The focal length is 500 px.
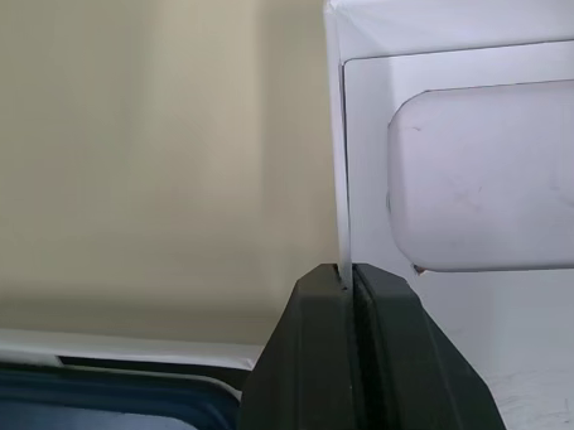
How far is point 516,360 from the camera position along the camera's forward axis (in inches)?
3.81

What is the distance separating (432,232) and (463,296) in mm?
15

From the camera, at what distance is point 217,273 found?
123mm

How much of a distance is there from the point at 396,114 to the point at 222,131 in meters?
0.047

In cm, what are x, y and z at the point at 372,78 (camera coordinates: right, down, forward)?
(1.9, -2.9, 10.9)

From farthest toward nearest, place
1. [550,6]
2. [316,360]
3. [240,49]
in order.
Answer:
1. [240,49]
2. [550,6]
3. [316,360]

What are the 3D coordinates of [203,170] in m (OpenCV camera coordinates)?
(-0.022, -0.011, 0.132)

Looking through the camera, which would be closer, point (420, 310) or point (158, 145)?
point (420, 310)

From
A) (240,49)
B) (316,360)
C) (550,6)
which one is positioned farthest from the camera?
(240,49)

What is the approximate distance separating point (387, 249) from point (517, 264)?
0.088 feet

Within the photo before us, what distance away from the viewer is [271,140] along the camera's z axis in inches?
5.06

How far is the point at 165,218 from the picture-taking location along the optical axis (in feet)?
0.430

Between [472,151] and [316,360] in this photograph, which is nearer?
[316,360]

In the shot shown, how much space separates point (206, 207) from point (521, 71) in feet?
0.262

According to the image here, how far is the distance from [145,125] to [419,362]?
0.334ft

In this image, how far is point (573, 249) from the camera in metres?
0.099

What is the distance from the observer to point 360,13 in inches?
3.83

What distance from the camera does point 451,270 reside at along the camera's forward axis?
104mm

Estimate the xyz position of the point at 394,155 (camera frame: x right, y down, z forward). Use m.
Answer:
(0.024, -0.013, 0.109)

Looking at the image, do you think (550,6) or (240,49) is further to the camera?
(240,49)

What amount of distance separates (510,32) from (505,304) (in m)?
0.056

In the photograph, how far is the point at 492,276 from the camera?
0.102 metres

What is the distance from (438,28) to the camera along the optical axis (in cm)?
10.3
